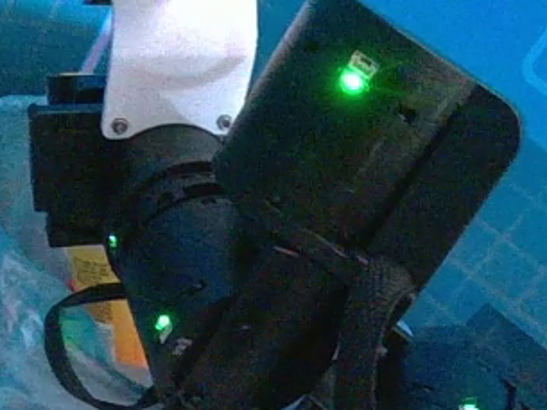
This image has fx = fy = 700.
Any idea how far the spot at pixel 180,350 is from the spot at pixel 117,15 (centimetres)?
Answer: 11.8 centimetres
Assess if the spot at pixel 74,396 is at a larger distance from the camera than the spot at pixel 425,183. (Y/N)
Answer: Y
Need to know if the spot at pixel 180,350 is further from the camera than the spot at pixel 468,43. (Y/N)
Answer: N
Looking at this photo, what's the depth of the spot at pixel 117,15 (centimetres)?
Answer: 23.9 centimetres
